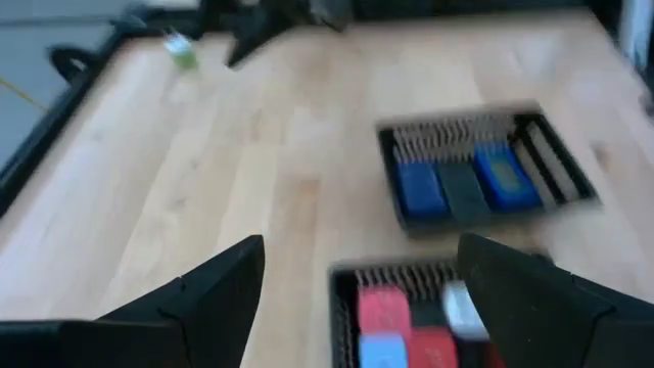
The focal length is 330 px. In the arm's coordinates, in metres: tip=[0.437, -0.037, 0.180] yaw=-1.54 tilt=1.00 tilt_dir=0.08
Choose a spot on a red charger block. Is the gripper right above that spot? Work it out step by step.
Red charger block: at (384, 312)
Going straight down, the gripper lands at: (361, 339)
Gap right in the image ≈ 0.018 m
Gap up in the image ≈ 0.018 m
Image right, in the arm's axes = (cos(yaw), sin(yaw)) = (cos(-1.54), sin(-1.54)) = (0.031, -1.000)
Image up, in the arm's axes = (-sin(yaw), cos(yaw)) = (1.000, 0.031)
Move = gap right * image right + gap up * image up = 0.018 * (0.031, -1.000) + 0.018 * (1.000, 0.031) = (0.019, -0.017) m
Target = tip + move = (0.437, -0.037) + (0.019, -0.017) = (0.456, -0.054) m
Distance to move = sqrt(0.019^2 + (-0.017)^2) = 0.025 m
Lined up (within 0.02 m)? 0.025 >= 0.02, so no
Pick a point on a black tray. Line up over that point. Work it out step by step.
Black tray: at (566, 187)
Going straight down, the gripper lands at: (361, 339)
Gap right in the image ≈ 0.178 m
Gap up in the image ≈ 0.115 m
Image right, in the arm's axes = (cos(yaw), sin(yaw)) = (cos(-1.54), sin(-1.54)) = (0.031, -1.000)
Image up, in the arm's axes = (-sin(yaw), cos(yaw)) = (1.000, 0.031)
Move = gap right * image right + gap up * image up = 0.178 * (0.031, -1.000) + 0.115 * (1.000, 0.031) = (0.121, -0.174) m
Target = tip + move = (0.437, -0.037) + (0.121, -0.174) = (0.558, -0.211) m
Distance to move = sqrt(0.121^2 + (-0.174)^2) = 0.212 m
Lined up before moving (within 0.02 m)? 0.212 >= 0.02, so no
